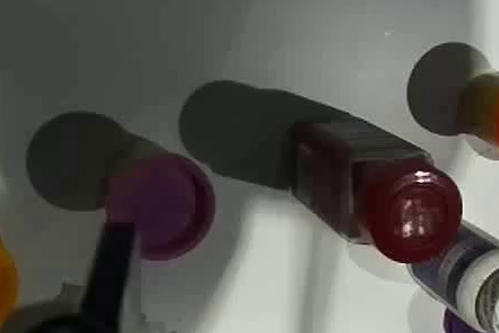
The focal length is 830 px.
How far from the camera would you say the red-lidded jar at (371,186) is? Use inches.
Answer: Approximately 14.2in.
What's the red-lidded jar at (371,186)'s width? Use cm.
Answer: Approximately 5.6cm.
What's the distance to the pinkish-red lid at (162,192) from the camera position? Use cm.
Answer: Approximately 37.9cm.
